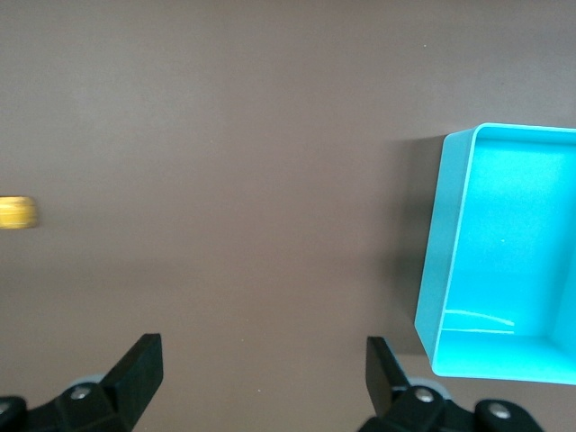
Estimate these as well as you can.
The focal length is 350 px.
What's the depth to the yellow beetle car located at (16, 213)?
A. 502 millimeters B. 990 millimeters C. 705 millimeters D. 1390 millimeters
A.
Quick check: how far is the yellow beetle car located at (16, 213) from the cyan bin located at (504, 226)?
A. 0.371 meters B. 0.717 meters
B.
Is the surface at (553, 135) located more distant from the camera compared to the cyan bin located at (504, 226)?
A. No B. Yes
A.
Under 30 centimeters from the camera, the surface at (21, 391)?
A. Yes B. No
B.
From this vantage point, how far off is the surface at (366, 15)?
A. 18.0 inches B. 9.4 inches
A.
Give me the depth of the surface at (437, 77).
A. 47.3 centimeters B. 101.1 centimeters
A.
